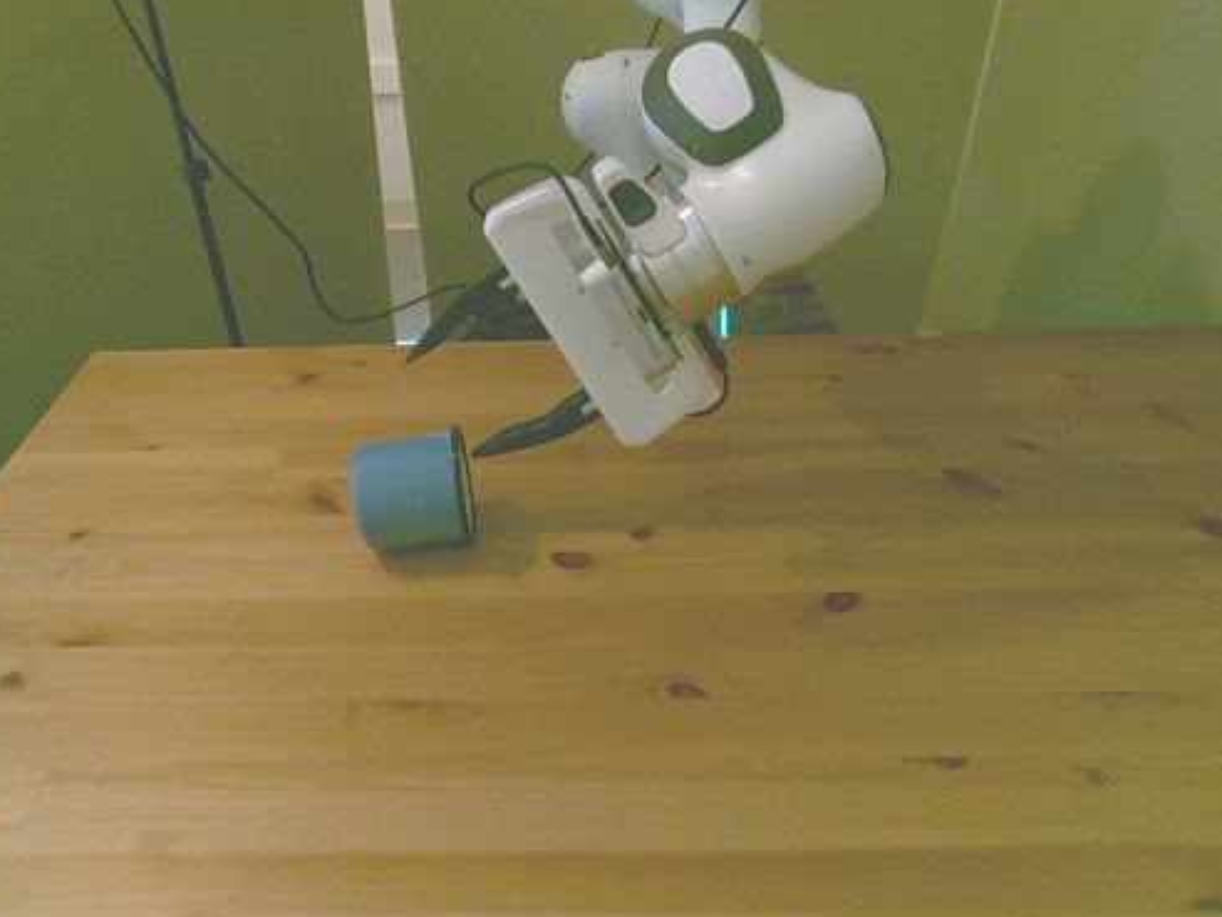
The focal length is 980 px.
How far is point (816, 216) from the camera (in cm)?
62.6
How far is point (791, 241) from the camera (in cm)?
63.3
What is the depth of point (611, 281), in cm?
66.9
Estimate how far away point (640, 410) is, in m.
0.70
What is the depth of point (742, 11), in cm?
77.6
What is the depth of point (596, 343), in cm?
68.1
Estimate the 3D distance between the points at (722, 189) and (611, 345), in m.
0.13
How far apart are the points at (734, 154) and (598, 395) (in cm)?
18.5
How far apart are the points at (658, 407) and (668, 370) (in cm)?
2.8
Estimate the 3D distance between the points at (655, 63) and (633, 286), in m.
0.15
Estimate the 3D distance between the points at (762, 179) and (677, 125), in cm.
6.8
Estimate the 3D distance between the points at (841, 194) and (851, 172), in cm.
1.5
